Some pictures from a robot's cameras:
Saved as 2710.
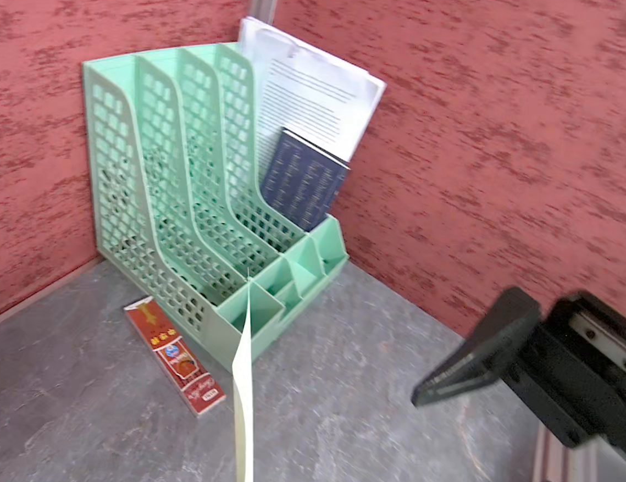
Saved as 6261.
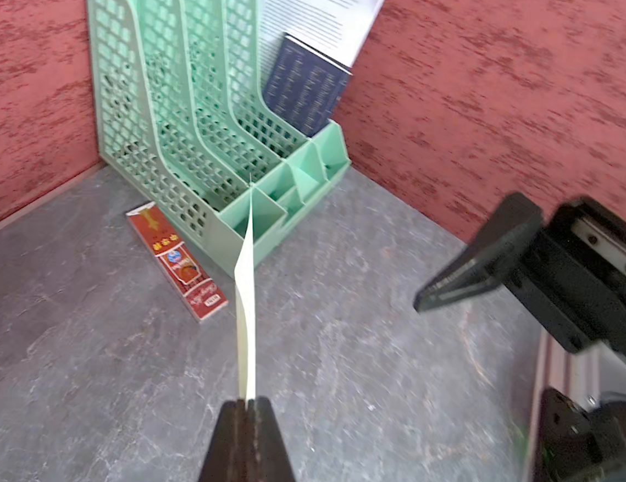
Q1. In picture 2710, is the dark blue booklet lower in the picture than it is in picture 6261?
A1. yes

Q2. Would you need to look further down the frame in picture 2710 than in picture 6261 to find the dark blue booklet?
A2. yes

